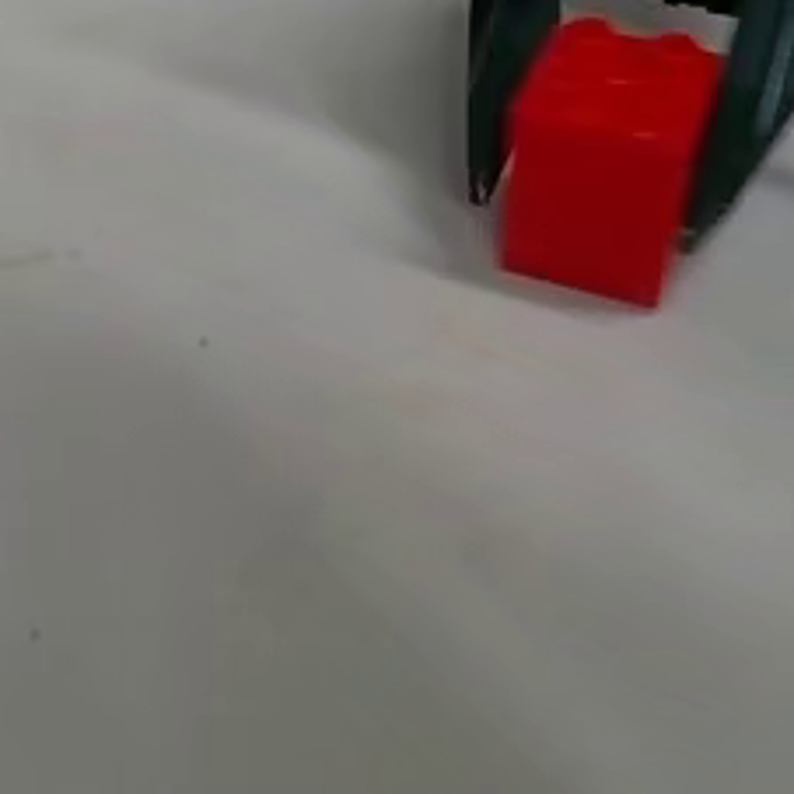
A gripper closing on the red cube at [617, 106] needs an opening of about 1.2 in.
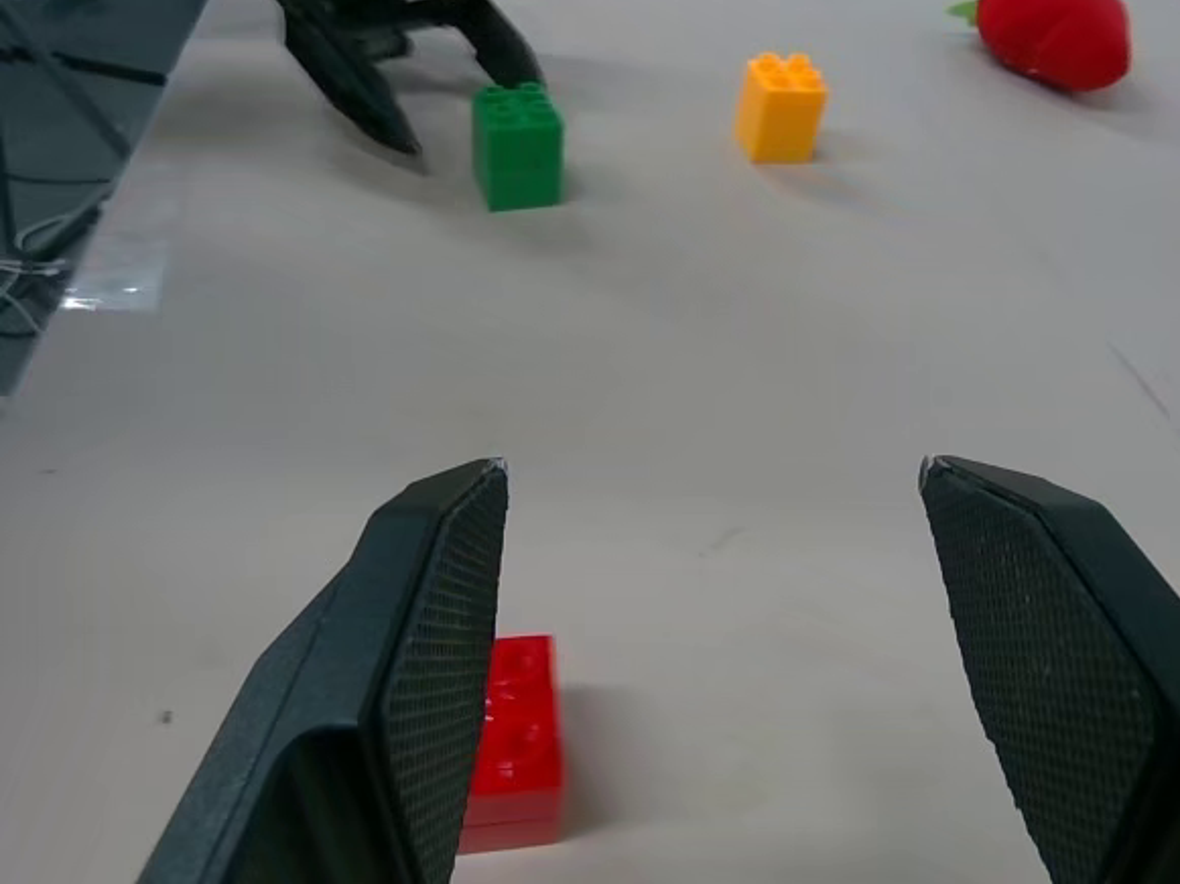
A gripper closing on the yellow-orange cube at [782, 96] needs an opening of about 1.6 in.
